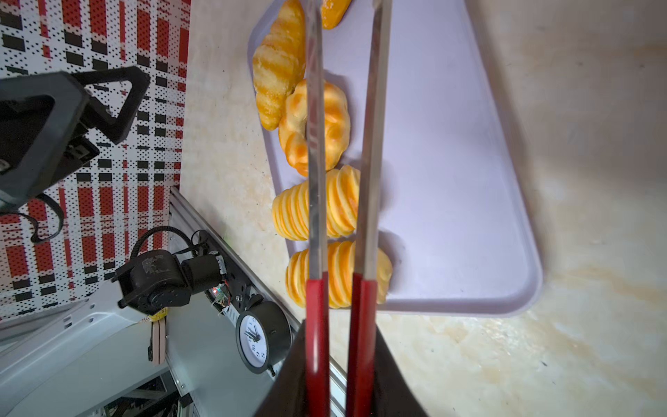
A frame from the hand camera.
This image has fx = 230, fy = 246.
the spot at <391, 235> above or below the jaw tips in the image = above
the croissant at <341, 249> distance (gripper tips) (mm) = 147
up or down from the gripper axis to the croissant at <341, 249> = down
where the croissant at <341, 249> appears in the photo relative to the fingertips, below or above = above
